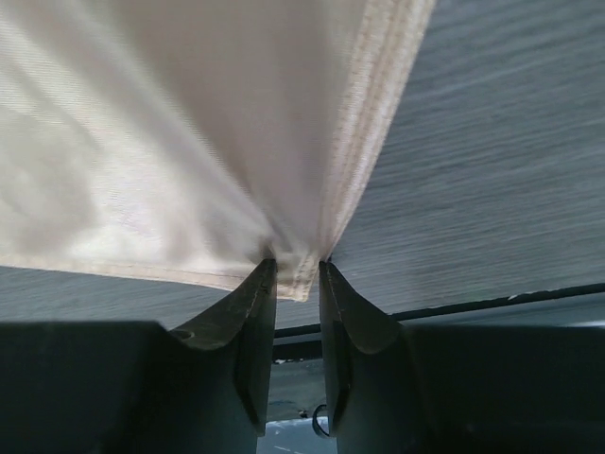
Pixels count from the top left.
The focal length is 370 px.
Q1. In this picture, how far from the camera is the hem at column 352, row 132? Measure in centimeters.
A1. 10.8 centimeters

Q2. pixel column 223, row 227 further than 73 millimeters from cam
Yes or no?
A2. yes

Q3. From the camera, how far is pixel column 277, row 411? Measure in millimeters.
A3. 289 millimeters

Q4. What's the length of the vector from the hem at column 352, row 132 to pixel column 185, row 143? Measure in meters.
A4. 0.050 meters

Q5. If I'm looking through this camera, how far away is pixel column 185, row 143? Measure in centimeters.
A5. 11.1 centimeters

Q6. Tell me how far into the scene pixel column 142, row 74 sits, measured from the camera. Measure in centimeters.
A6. 9.6 centimeters

